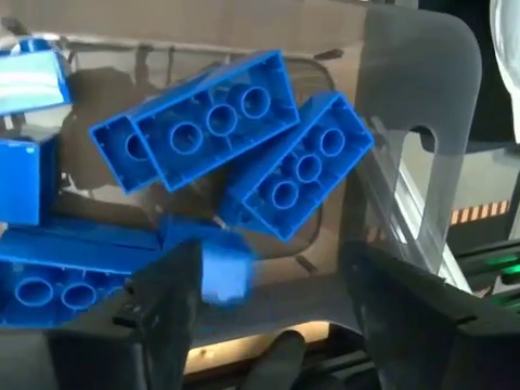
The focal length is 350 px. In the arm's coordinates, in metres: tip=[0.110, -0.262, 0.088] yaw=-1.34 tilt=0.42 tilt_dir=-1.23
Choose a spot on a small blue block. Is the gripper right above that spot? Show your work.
Small blue block: at (224, 268)
Going straight down, the gripper lands at: (187, 186)
Gap right in the picture ≈ 0.002 m
Gap up in the picture ≈ -0.024 m
Picture right, in the arm's axes = (cos(yaw), sin(yaw)) = (cos(-1.34), sin(-1.34)) = (0.229, -0.973)
Picture up, in the arm's axes = (-sin(yaw), cos(yaw)) = (0.973, 0.229)
Move = gap right · picture right + gap up · picture up = 0.002 · (0.229, -0.973) + (-0.024) · (0.973, 0.229) = (-0.023, -0.007) m
Target = tip + move = (0.110, -0.262) + (-0.023, -0.007) = (0.087, -0.269) m
Distance to move = √((-0.023)² + (-0.007)²) = 0.024 m
Lined up (within 0.02 m)? 0.024 ≥ 0.02, so no
